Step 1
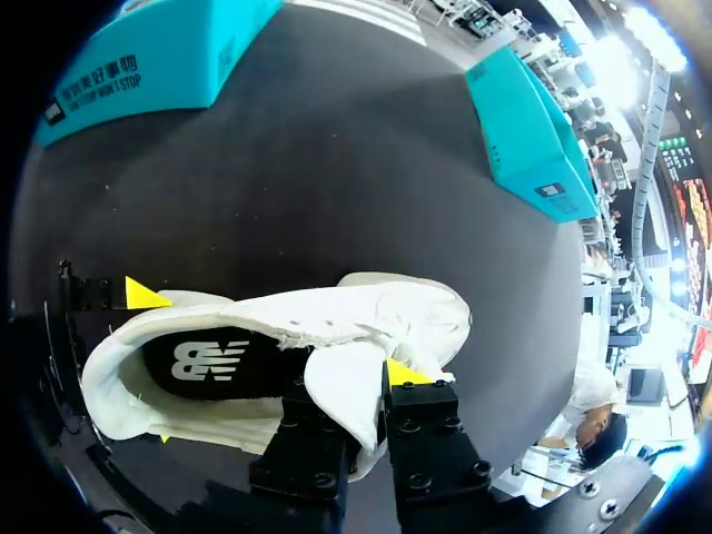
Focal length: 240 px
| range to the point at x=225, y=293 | 16 cm |
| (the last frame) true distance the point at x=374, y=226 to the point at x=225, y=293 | 15 cm |
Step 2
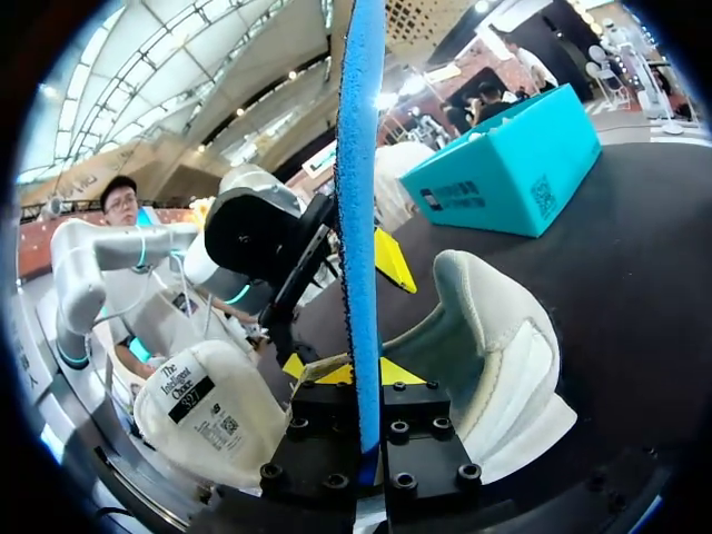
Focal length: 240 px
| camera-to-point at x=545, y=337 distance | 8 cm |
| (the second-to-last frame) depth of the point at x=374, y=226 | 23 cm |
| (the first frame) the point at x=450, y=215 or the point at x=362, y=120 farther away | the point at x=450, y=215 |
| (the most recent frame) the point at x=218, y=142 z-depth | 434 cm |
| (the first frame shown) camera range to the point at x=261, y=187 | 18 cm |
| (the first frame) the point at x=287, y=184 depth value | 19 cm |
